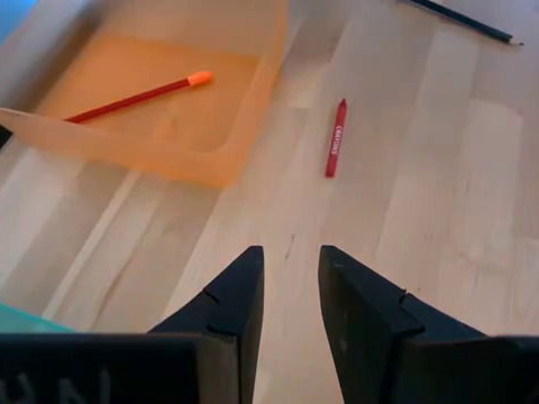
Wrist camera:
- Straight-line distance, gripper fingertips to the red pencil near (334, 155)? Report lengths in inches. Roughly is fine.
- 9 inches.
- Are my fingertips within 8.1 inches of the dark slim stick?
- No.
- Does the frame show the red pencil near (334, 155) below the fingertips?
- No.
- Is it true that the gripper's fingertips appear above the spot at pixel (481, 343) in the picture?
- Yes.
